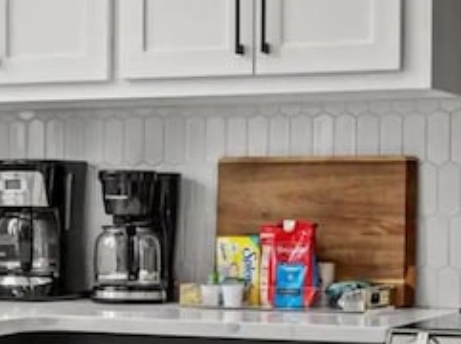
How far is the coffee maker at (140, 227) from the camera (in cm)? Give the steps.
Edge pixels: (139, 169), (131, 302)
Actual size: about 32.0 cm
Size in the image = sqrt((139 - 131)^2 + (302 - 169)^2) = 133 px
Focal length: about 1680 px
Depth = focal length * actual size / size in the image = 1680 * 32.0 / 133 = 404.2 cm
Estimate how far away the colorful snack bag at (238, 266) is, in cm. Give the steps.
Edge pixels: (248, 234), (248, 305)
Actual size: about 16.9 cm
Size in the image = 305 - 234 = 71 px
Depth = focal length * actual size / size in the image = 1680 * 16.9 / 71 = 399.9 cm
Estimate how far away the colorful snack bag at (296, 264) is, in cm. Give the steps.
Edge pixels: (294, 220), (293, 309)
Actual size: about 20.5 cm
Size in the image = sqrt((294 - 293)^2 + (309 - 220)^2) = 89 px
Depth = focal length * actual size / size in the image = 1680 * 20.5 / 89 = 387.0 cm
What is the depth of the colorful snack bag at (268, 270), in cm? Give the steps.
Edge pixels: (271, 223), (262, 306)
Actual size: about 19.2 cm
Size in the image = sqrt((271 - 262)^2 + (306 - 223)^2) = 83 px
Depth = focal length * actual size / size in the image = 1680 * 19.2 / 83 = 388.6 cm
